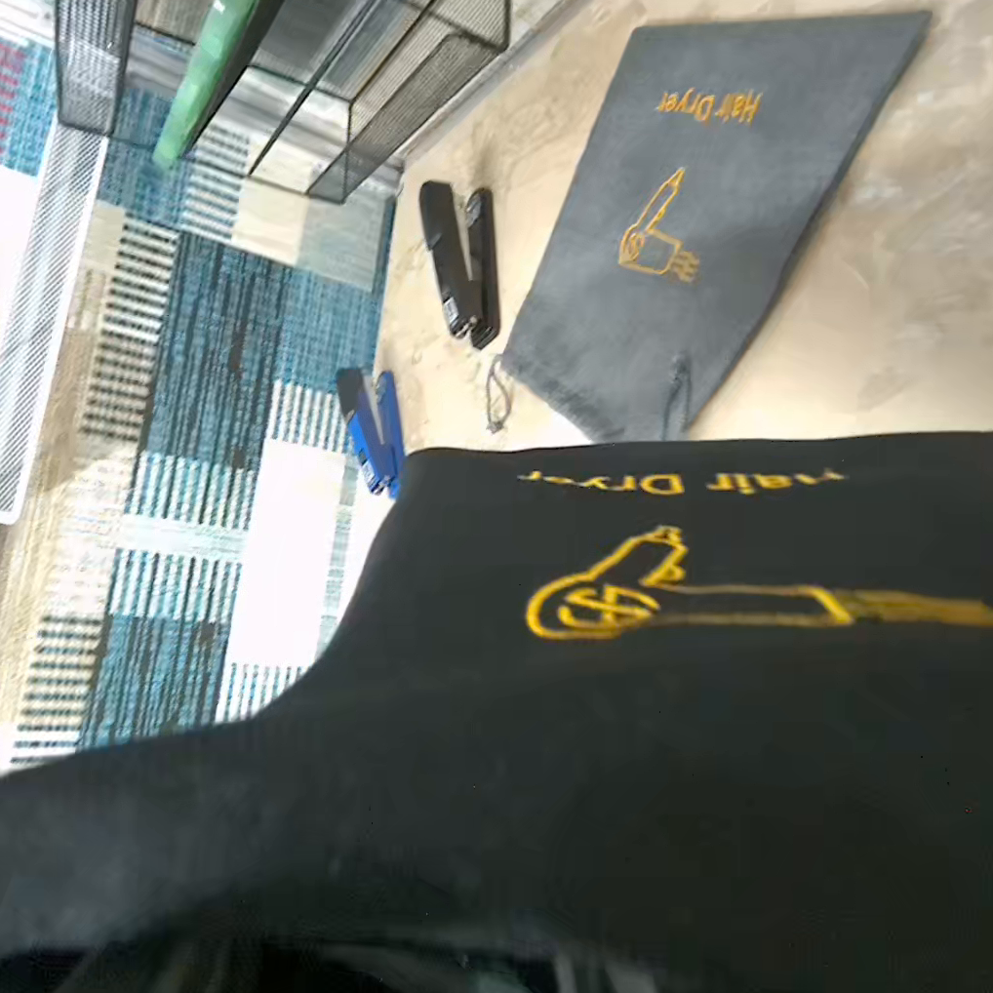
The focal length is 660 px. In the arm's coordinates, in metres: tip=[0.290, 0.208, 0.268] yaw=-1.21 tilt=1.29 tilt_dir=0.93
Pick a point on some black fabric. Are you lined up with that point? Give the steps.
Black fabric: at (636, 775)
Spot straight below the gripper: (412, 801)
Gap right in the picture ≈ 0.038 m
Gap up in the picture ≈ 0.002 m
Picture right, in the arm's axes = (cos(yaw), sin(yaw)) = (cos(-1.21), sin(-1.21)) = (0.353, -0.936)
Picture up, in the arm's axes = (-sin(yaw), cos(yaw)) = (0.936, 0.353)
Move = gap right * picture right + gap up * picture up = 0.038 * (0.353, -0.936) + 0.002 * (0.936, 0.353) = (0.015, -0.035) m
Goal = tip + move = (0.290, 0.208) + (0.015, -0.035) = (0.305, 0.173) m
Distance to move = sqrt(0.015^2 + (-0.035)^2) = 0.038 m
Lined up (within 0.02 m)? 0.038 >= 0.02, so no
